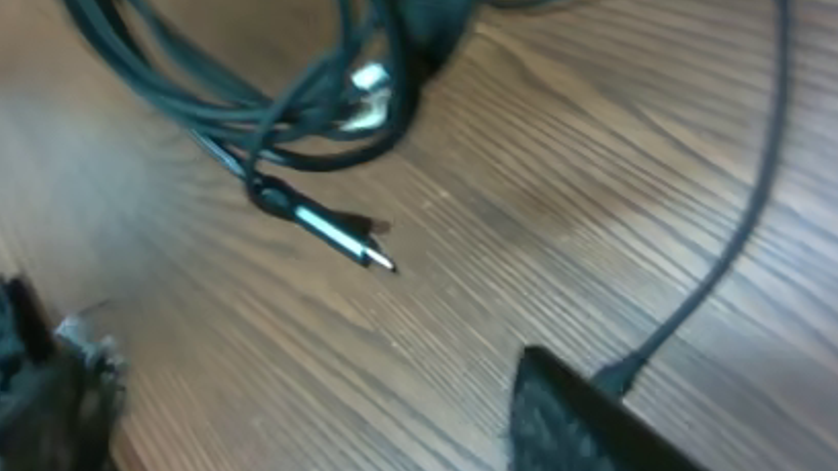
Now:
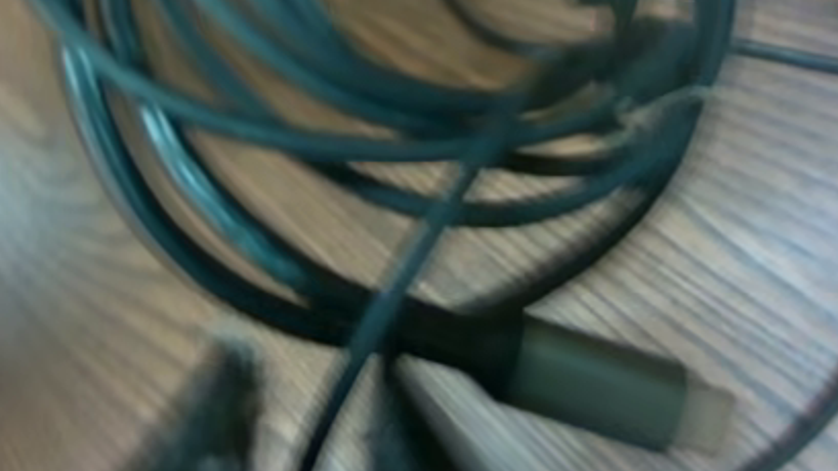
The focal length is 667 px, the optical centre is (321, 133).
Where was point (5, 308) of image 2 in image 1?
[133, 245]
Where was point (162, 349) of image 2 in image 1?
[252, 261]
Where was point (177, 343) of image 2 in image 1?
[263, 255]
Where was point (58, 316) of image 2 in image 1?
[173, 246]
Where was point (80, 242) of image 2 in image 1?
[186, 189]
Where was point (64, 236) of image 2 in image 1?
[173, 185]
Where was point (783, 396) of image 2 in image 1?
[706, 247]
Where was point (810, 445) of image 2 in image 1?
[725, 281]
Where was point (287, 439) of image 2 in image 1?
[347, 318]
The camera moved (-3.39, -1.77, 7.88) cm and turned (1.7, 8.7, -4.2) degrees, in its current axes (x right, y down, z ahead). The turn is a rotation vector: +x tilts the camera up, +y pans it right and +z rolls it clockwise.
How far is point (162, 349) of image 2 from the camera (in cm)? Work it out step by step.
Same point in image 1: (252, 261)
Lens distortion: small
Corrected for the turn = (252, 261) rotated by (-1.7, -8.7, 4.2) degrees = (136, 276)
Shift in y = 276 − 349 = -73 px
Pixels from centre = 276 − 133 = 143 px
Depth = (focal length × move down − pixels from centre × move ahead) / shift = (667 × (-1.77) − 143 × 7.88) / (-73) = (-1180.59 − 1126.84) / (-73) = -2307.43 / (-73) = 31.6 cm
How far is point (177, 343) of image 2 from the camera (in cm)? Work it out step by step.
Same point in image 1: (263, 255)
Lens distortion: small
Corrected for the turn = (263, 255) rotated by (-1.7, -8.7, 4.2) degrees = (148, 271)
Shift in y = 271 − 343 = -72 px
Pixels from centre = 271 − 133 = 138 px
Depth = (focal length × move down − pixels from centre × move ahead) / shift = (667 × (-1.77) − 138 × 7.88) / (-72) = (-1180.59 − 1087.44) / (-72) = -2268.03 / (-72) = 31.5 cm
